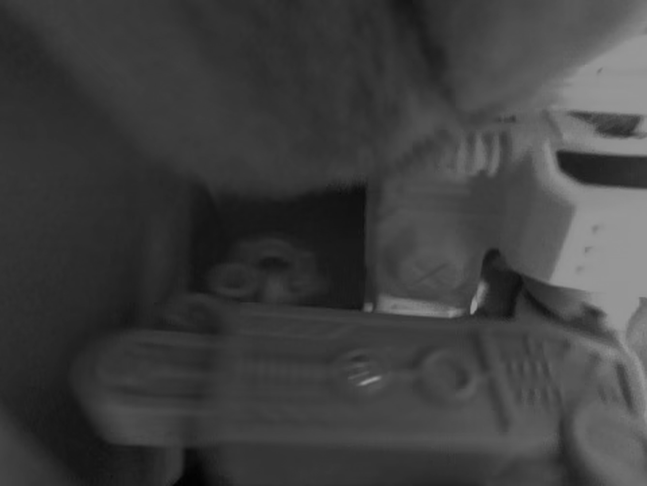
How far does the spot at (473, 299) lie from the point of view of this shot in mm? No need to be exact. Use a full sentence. In camera coordinates, the spot at (473, 299) has a depth of 82 mm.
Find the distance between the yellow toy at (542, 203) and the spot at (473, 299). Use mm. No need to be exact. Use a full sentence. Between the yellow toy at (542, 203) and the spot at (473, 299), the distance is 24 mm.
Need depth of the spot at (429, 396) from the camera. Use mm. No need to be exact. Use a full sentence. In camera coordinates, the spot at (429, 396) has a depth of 61 mm.
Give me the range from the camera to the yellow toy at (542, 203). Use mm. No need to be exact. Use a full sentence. The camera depth at the yellow toy at (542, 203) is 65 mm.
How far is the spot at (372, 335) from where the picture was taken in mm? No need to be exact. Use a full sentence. The distance between the lens and the spot at (372, 335) is 67 mm.
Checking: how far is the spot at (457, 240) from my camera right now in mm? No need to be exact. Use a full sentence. The distance from the camera to the spot at (457, 240) is 82 mm.
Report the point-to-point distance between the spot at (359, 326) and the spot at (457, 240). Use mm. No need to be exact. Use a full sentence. distance from the spot at (359, 326) to the spot at (457, 240) is roughly 28 mm
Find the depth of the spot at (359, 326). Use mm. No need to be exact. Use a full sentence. The image puts the spot at (359, 326) at a depth of 68 mm.
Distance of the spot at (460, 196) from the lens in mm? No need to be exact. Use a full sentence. From the lens, the spot at (460, 196) is about 78 mm away.
